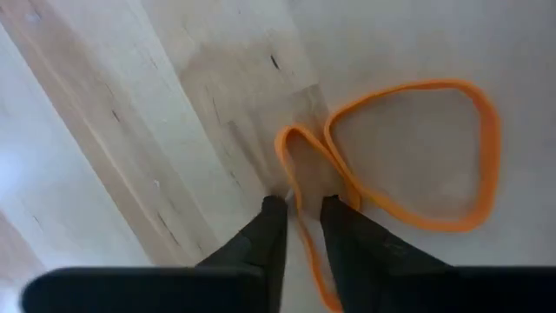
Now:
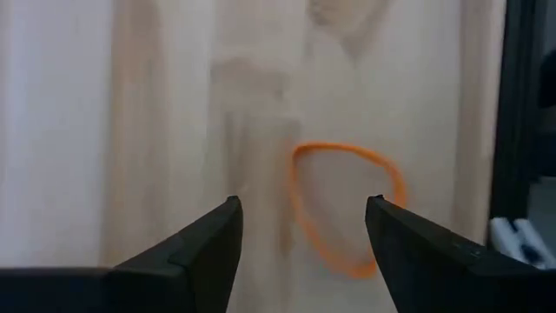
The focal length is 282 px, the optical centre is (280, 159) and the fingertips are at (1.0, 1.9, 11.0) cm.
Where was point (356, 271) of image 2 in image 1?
[458, 224]
